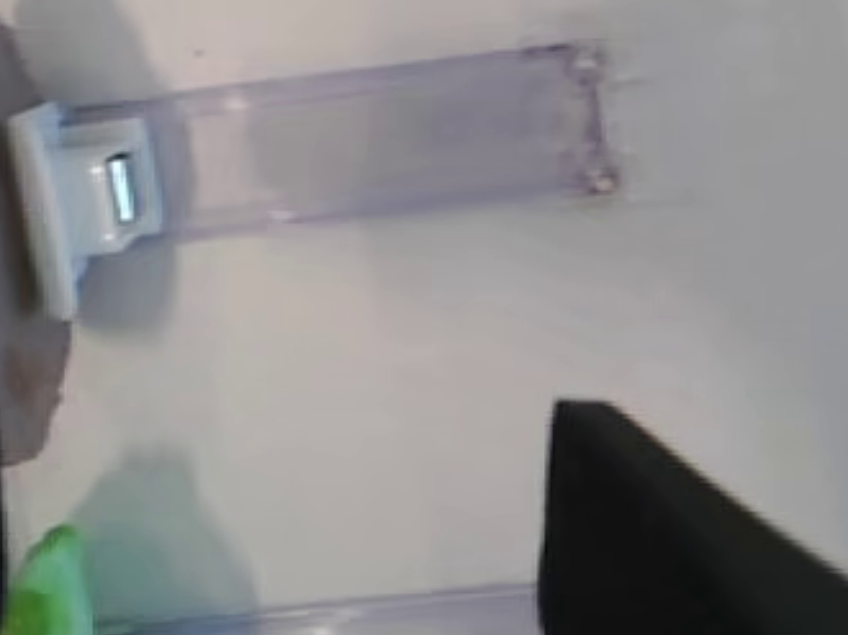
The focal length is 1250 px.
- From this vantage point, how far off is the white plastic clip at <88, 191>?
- 246 millimeters
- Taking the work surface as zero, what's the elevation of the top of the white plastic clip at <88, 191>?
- 50 millimeters
